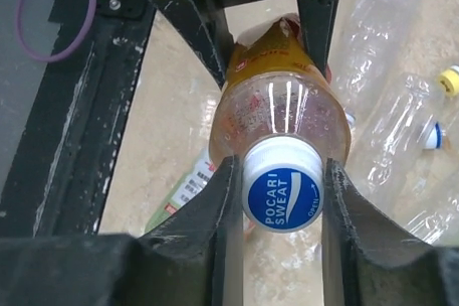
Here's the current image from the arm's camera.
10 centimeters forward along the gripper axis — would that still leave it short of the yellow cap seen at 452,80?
yes
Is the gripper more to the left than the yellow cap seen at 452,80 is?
yes
